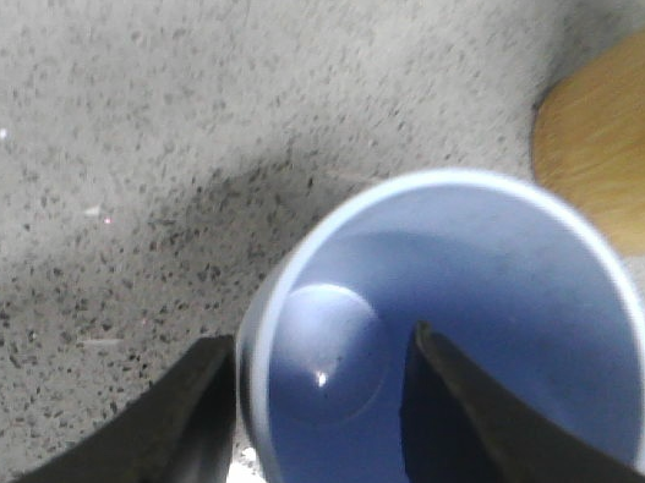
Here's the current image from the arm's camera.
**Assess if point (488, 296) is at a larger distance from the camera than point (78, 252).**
Nope

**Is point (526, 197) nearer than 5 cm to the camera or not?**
Nope

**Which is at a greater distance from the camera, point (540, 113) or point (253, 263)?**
point (540, 113)

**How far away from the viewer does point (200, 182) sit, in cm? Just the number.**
20.5

